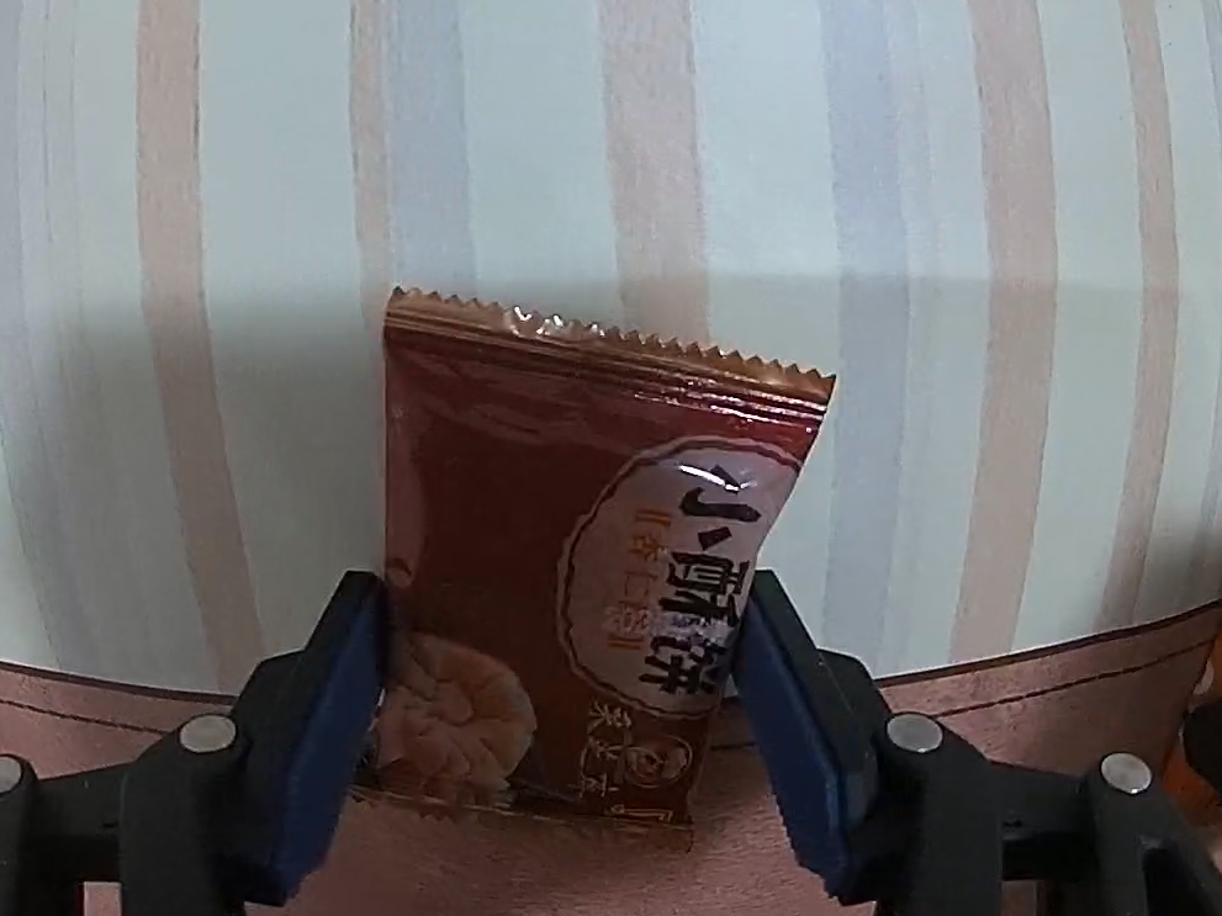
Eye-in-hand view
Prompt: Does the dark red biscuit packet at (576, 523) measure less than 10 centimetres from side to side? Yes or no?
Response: Yes

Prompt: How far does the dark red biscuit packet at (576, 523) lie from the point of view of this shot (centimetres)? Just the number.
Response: 11.2

